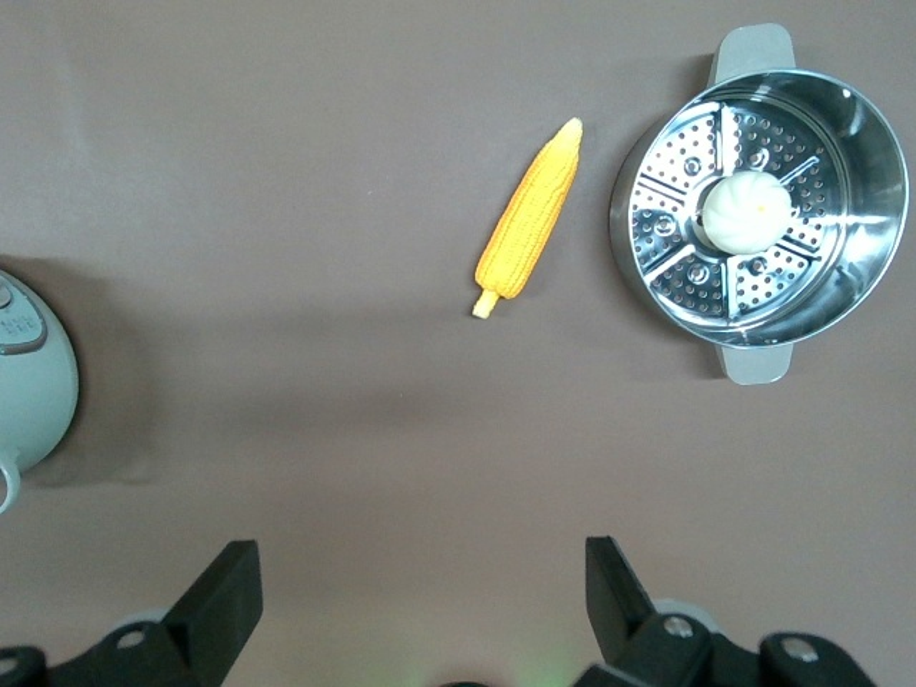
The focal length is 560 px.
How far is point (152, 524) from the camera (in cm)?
65.1
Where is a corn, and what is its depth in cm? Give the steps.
Location: (510, 256)
Endpoints: (480, 316), (578, 119)
Apparent span = sqrt((578 - 480)^2 + (316 - 119)^2) = 220 px
True span: about 20.8 cm
Distance = focal length * true span / apparent span = 560 * 20.8 / 220 = 52.9 cm
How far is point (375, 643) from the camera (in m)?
0.67
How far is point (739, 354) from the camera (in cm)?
51.8
